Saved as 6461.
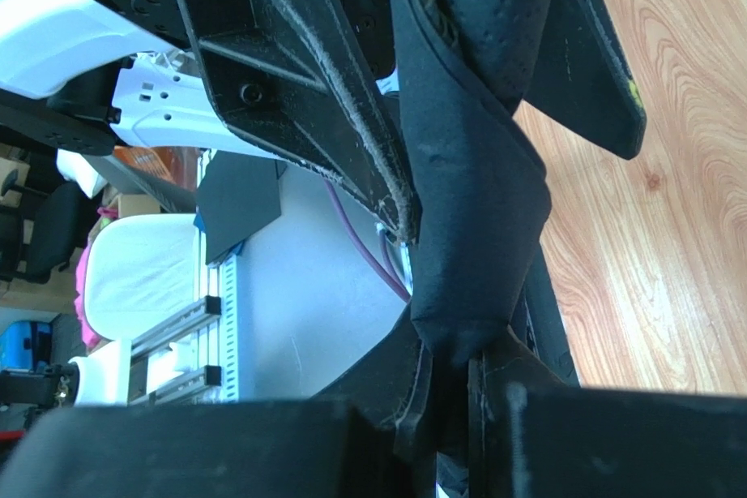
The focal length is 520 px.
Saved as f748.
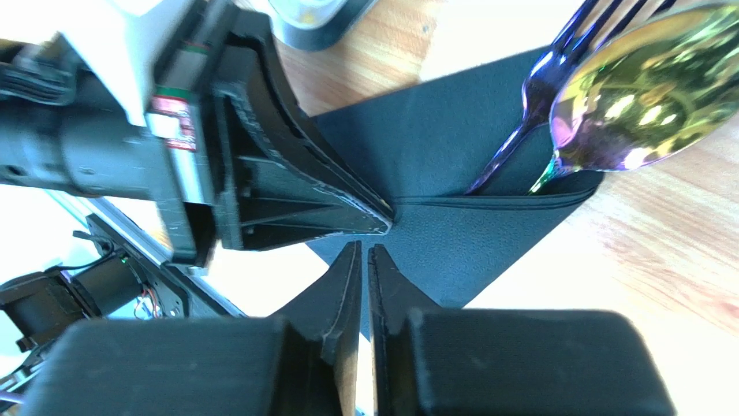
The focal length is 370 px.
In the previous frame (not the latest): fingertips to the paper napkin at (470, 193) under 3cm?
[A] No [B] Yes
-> [A]
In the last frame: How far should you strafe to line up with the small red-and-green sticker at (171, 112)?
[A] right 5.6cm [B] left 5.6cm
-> [B]
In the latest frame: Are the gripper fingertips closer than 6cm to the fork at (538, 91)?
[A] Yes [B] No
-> [B]
